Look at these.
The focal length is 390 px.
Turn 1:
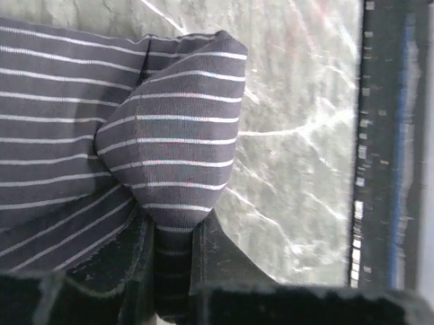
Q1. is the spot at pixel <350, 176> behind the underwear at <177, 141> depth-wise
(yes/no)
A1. Yes.

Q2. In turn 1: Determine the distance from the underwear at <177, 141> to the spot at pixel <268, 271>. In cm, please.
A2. 12.6cm.

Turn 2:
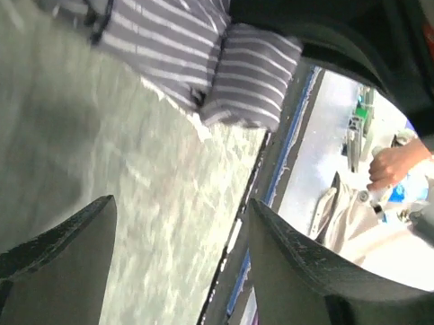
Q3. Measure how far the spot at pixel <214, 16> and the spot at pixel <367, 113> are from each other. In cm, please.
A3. 83.4cm.

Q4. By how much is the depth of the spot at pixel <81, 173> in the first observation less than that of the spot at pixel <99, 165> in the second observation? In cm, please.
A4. 3.0cm.

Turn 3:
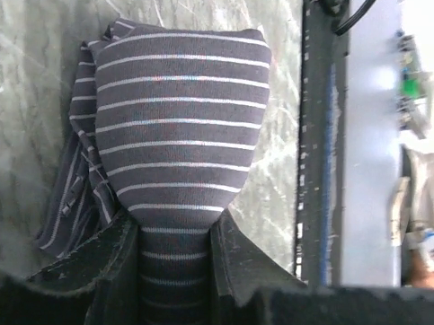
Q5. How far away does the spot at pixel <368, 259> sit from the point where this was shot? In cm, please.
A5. 53.6cm.

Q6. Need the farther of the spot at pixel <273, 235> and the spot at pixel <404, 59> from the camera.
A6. The spot at pixel <404, 59>.

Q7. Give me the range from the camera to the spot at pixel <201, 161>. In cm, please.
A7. 11.3cm.

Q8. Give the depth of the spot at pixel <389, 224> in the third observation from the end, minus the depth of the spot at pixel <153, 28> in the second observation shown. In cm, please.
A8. 16.6cm.

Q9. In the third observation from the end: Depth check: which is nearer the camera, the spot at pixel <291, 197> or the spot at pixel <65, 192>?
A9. The spot at pixel <65, 192>.

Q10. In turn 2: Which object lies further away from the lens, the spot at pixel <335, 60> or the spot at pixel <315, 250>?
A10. The spot at pixel <335, 60>.

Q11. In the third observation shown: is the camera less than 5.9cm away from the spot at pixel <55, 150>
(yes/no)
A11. No.

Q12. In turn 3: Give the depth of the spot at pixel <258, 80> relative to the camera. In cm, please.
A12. 12.0cm.

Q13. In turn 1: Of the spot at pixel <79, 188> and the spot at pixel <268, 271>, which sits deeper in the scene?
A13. The spot at pixel <268, 271>.

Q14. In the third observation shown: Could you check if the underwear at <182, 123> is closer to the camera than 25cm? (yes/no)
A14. Yes.

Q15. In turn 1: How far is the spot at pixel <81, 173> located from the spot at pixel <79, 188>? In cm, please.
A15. 0.5cm.

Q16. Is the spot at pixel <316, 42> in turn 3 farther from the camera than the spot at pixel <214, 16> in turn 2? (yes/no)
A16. Yes.

